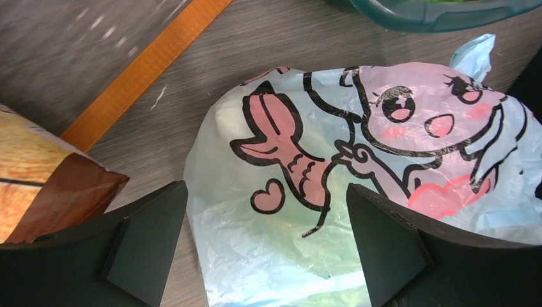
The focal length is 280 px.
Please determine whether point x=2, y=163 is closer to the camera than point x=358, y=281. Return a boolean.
True
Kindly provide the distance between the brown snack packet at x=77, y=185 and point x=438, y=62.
I get 36.0 cm.
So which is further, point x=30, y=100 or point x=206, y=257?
The more distant is point x=30, y=100.
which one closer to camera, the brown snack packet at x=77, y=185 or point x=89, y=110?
Going with the brown snack packet at x=77, y=185.
